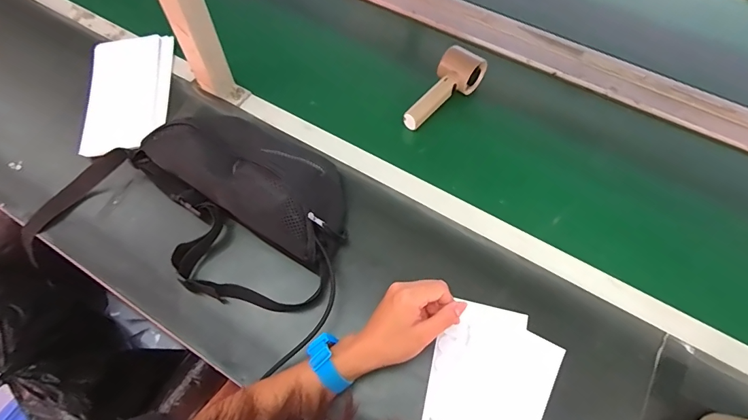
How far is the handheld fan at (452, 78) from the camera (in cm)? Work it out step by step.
Opposite edges: (466, 49), (412, 130)
Real span ≈ 14.7 cm
Apparent span = √((466 - 412)² + (130 - 49)²) = 97 px
Focal length ≈ 410 px
Depth = focal length · real span / apparent span = 410 · 14.7 / 97 = 62.1 cm
